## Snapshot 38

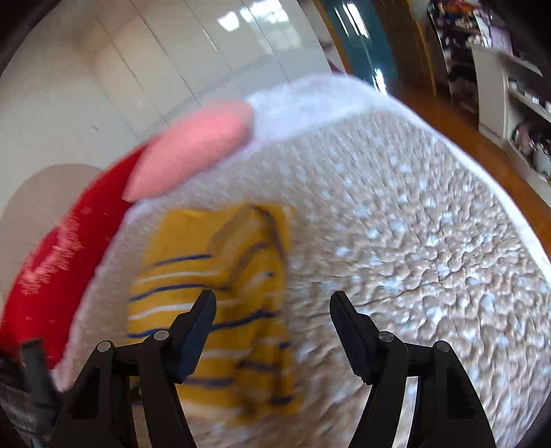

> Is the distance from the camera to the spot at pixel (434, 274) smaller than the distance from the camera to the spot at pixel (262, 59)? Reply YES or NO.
YES
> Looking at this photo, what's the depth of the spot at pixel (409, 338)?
It's roughly 0.123 metres from the lens.
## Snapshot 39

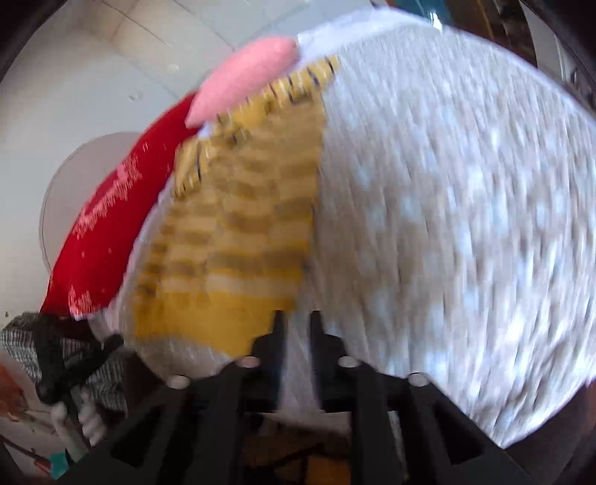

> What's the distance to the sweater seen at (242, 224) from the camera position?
0.207 metres, roughly.
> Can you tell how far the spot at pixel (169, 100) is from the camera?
Maybe 1.752 metres.
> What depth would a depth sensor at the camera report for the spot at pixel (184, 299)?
The depth is 0.222 metres.
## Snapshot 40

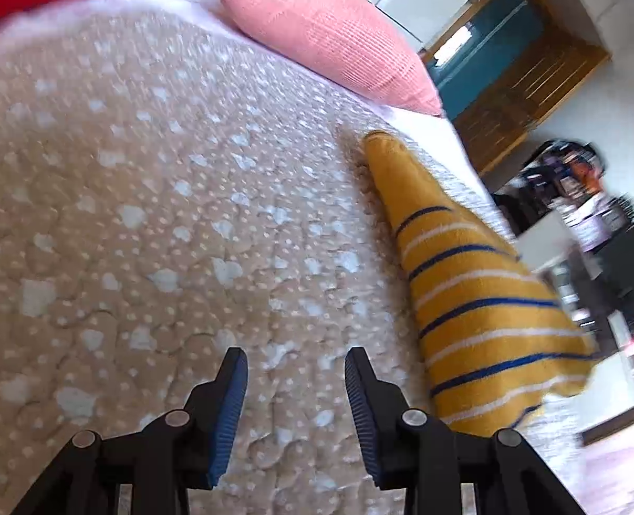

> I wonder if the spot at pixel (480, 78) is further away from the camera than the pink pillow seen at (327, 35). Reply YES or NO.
YES
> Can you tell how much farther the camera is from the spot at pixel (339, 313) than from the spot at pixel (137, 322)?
0.080 metres, approximately.
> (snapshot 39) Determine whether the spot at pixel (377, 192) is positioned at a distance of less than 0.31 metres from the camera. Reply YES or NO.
YES
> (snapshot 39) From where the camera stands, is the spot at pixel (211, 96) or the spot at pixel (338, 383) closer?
the spot at pixel (338, 383)
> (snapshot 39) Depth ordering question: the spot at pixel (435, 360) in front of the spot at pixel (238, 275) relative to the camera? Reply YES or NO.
YES
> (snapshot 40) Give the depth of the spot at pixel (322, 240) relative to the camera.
Roughly 0.240 metres from the viewpoint.
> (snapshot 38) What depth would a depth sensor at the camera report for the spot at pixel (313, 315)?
0.177 metres, roughly.
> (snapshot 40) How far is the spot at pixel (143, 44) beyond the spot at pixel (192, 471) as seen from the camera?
0.199 metres behind.
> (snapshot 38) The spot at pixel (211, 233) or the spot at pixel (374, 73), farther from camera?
The spot at pixel (374, 73) lies farther out.
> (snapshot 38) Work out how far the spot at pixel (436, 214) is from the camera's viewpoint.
Maybe 0.172 metres.
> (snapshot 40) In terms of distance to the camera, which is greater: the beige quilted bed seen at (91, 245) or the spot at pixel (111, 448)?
That would be the beige quilted bed seen at (91, 245).
